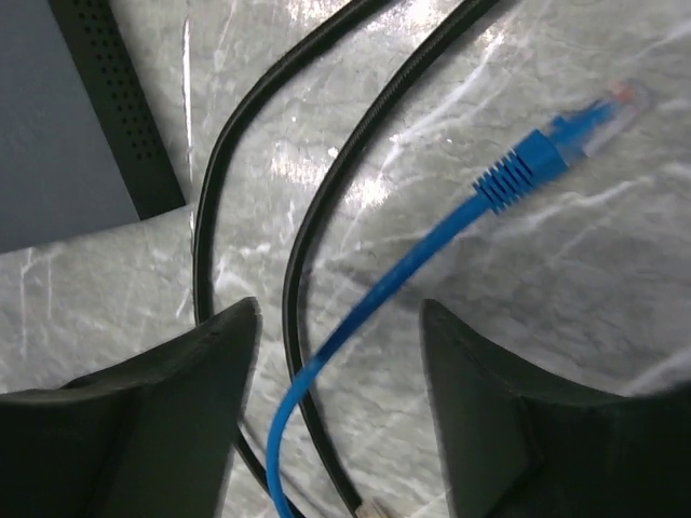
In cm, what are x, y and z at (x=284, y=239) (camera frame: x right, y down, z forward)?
(-2.9, -0.7, 17.6)

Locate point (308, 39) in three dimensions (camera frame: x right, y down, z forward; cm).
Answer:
(-1.5, -7.0, 13.6)

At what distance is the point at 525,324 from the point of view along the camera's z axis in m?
0.142

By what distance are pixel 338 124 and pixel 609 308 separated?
0.104 metres

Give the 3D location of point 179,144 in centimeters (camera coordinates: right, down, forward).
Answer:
(-7.5, -4.9, 18.2)

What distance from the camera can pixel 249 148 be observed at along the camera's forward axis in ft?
0.546

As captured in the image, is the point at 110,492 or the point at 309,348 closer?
the point at 110,492

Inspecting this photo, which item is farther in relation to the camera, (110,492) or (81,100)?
(81,100)

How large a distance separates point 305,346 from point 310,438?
5.7 centimetres

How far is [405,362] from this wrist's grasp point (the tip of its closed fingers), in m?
0.042

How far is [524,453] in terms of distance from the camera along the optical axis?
61 mm

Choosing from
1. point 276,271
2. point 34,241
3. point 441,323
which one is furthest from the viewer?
point 34,241

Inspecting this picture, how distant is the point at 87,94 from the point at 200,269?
0.084m

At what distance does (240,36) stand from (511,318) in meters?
0.137

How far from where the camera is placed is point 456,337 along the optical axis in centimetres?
10.7

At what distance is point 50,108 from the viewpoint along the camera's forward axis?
0.172m

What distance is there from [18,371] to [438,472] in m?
0.381

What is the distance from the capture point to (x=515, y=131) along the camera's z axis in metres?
0.122

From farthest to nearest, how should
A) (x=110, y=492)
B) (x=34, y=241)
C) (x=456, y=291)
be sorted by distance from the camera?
(x=34, y=241) > (x=456, y=291) > (x=110, y=492)

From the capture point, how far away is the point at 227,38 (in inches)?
6.01

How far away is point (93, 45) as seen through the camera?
6.44 inches

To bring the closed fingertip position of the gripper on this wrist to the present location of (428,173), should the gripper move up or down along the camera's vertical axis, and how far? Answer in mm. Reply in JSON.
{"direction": "up", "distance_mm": 46}

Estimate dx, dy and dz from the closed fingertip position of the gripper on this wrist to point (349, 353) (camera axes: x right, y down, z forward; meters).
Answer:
(0.003, 0.023, 0.034)

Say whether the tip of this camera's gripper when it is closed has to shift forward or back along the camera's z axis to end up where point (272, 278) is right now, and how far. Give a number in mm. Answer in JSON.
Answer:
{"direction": "forward", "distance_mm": 38}

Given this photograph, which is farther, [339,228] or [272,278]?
[272,278]

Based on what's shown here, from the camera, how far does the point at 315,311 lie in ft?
0.599

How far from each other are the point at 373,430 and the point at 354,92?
14.4cm
